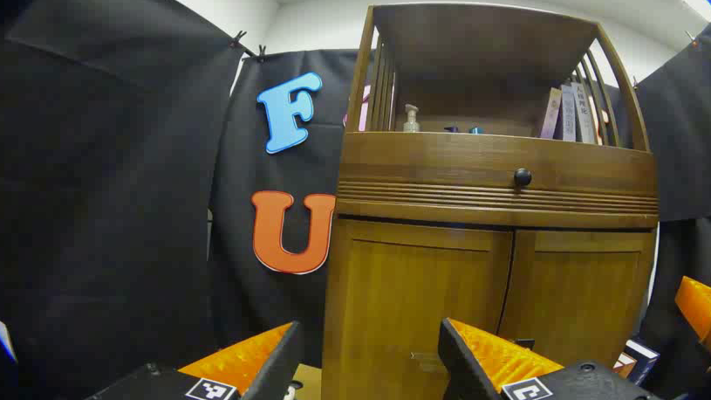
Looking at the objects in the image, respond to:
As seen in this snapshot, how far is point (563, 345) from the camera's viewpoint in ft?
0.94

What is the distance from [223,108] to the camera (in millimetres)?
876

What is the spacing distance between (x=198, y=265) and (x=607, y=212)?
103.2 centimetres

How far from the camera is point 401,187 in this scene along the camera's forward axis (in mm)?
389

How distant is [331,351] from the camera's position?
1.316 ft

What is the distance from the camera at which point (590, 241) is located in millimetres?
299

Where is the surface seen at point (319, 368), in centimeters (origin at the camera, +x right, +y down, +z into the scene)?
(-13.9, 66.6, 80.4)

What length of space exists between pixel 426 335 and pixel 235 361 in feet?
1.11

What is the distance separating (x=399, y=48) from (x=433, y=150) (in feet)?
1.59

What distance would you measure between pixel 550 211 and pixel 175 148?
3.133 feet

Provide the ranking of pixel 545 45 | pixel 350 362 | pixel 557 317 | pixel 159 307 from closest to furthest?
pixel 557 317
pixel 350 362
pixel 545 45
pixel 159 307

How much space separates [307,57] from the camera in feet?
3.24

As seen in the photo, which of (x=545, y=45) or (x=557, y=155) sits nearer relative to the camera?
(x=557, y=155)

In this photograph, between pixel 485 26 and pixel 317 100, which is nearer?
pixel 485 26

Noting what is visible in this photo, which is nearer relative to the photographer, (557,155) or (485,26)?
(557,155)

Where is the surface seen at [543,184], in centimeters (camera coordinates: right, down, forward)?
(25.8, -2.5, 32.3)

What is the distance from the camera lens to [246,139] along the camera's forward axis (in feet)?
3.04

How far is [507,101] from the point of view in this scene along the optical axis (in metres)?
0.71

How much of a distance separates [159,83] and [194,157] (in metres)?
0.32

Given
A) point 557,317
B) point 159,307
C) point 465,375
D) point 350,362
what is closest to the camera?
point 465,375

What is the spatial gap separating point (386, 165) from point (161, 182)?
2.289 feet

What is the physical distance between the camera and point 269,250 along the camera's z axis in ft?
2.90

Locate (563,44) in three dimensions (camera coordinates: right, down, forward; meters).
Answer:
(0.522, -0.464, 0.458)
